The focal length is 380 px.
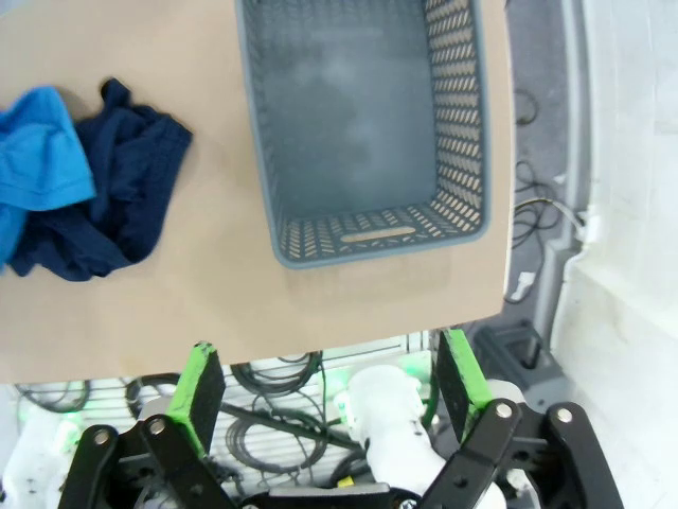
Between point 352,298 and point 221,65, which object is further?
point 352,298

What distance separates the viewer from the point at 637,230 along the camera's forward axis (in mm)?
1206

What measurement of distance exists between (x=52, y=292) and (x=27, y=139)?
0.801ft

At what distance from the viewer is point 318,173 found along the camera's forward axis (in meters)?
0.458

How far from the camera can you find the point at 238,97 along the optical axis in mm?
410

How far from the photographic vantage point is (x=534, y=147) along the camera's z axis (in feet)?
4.705

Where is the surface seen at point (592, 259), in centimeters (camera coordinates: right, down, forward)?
(115.9, -1.7, 150.8)

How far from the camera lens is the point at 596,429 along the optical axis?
4.637ft

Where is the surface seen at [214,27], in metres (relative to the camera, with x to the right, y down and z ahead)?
(-0.143, -0.271, 0.371)

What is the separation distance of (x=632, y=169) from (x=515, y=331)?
95.4 cm

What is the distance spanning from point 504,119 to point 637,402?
141.7 cm

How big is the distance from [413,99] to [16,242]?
53.0cm

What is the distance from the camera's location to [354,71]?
16.37 inches

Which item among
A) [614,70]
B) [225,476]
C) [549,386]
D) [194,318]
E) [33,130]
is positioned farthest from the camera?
[549,386]

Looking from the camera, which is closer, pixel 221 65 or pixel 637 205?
pixel 221 65

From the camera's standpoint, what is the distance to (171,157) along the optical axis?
39.7 cm

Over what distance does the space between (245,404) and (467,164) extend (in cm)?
64.1

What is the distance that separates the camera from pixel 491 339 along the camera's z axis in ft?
5.602

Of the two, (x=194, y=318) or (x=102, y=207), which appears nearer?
(x=102, y=207)

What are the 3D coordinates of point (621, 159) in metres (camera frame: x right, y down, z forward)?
(1.137, -0.417, 1.227)

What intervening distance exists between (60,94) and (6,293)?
1.061ft

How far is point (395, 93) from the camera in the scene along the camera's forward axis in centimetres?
43.3

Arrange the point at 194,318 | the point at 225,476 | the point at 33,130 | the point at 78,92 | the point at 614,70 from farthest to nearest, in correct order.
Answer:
the point at 614,70 → the point at 225,476 → the point at 194,318 → the point at 78,92 → the point at 33,130
